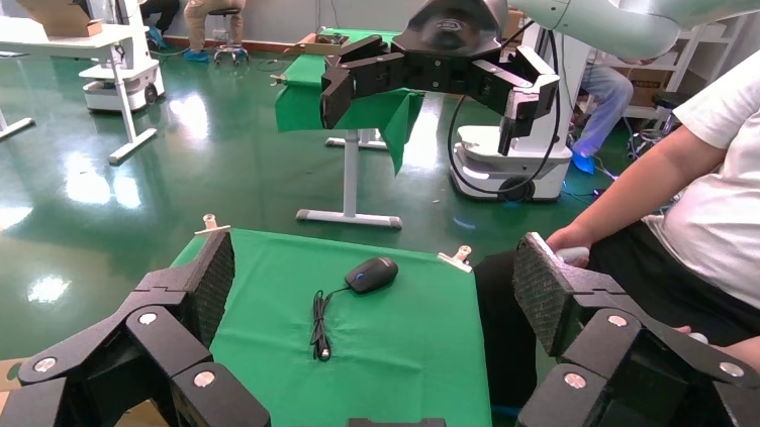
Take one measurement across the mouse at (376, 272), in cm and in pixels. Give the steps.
Actual size ~ 10.3 cm
Edge pixels: (348, 287), (395, 263)
Size in the image = sqrt((395 - 348)**2 + (287 - 263)**2) = 53 px
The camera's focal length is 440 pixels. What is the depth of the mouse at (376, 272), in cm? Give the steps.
Distance = focal length * actual size / size in the image = 440 * 10.3 / 53 = 85.5 cm
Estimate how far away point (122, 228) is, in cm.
236.9
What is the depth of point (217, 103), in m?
3.963
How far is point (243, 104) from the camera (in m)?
3.986
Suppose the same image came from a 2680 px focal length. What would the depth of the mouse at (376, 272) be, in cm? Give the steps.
Distance = focal length * actual size / size in the image = 2680 * 10.3 / 53 = 520.8 cm
